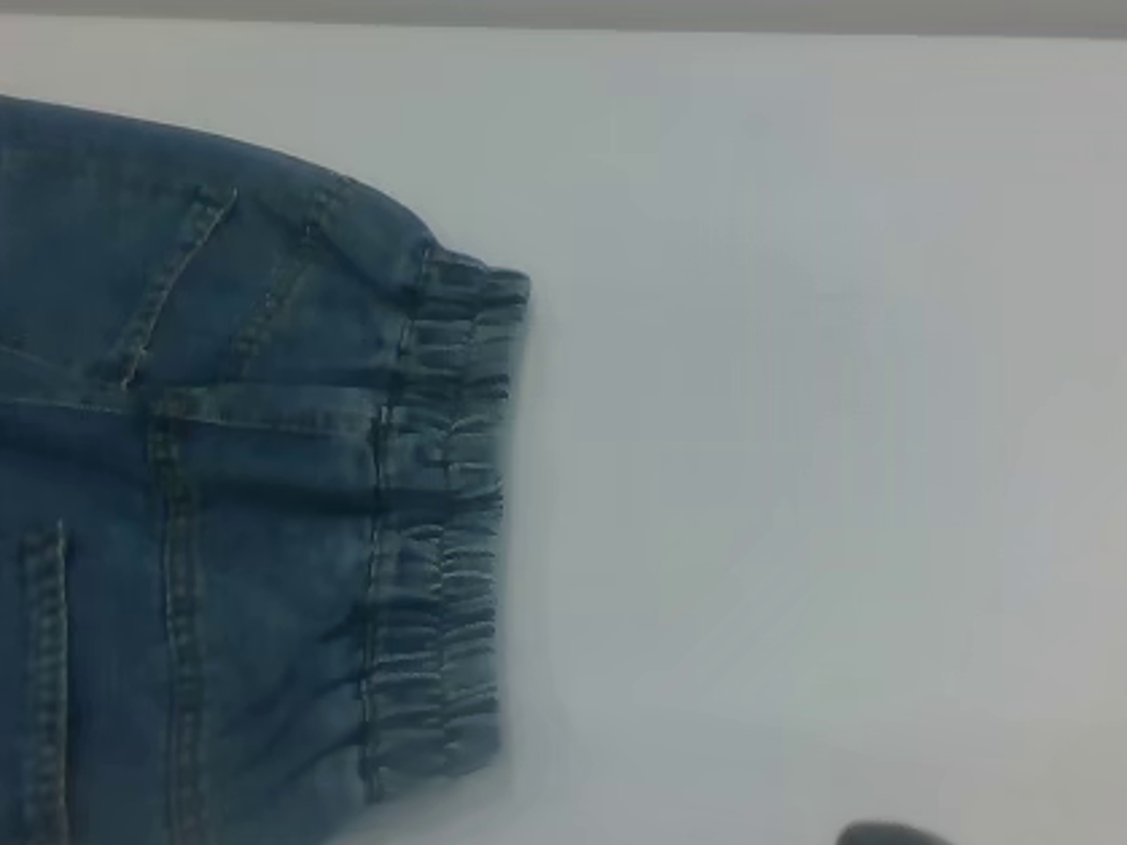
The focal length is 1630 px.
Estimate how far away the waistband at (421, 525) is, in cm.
53.9
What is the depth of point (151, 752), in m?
0.489
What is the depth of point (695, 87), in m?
0.687
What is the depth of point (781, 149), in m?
0.659
